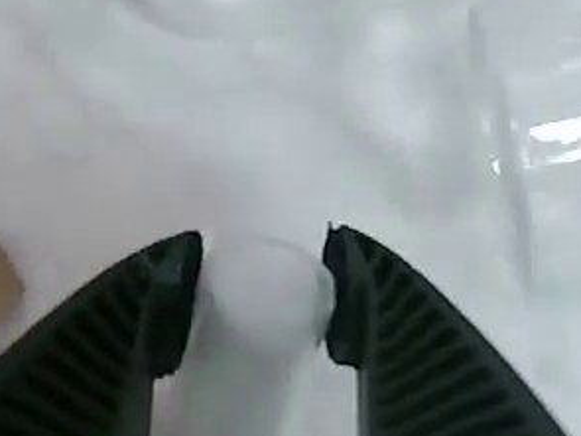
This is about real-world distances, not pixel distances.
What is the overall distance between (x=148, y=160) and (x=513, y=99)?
61 millimetres

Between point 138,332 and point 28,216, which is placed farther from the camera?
point 28,216

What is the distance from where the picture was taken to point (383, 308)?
4.67 inches

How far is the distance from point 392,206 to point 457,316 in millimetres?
37

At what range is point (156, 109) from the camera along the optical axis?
0.480ft

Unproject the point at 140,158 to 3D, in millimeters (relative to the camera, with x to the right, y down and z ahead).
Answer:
(-25, -10, 150)

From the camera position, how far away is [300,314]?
0.131 m

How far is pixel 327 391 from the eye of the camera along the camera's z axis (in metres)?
0.168

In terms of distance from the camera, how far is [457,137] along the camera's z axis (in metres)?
0.144

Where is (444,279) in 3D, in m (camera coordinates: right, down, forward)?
(0.027, 0.011, 0.155)

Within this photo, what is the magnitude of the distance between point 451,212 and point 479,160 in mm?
10

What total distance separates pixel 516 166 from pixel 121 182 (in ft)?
0.219

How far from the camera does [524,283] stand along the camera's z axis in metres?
0.155

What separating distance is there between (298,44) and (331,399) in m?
0.069

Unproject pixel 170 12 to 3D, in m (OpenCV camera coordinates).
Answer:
(-0.019, -0.032, 0.139)

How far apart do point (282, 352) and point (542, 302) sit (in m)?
0.051

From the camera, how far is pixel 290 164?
14.9 cm

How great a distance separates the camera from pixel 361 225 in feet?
0.501

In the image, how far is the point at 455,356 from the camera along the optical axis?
0.357 feet

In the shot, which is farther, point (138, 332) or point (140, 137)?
point (140, 137)
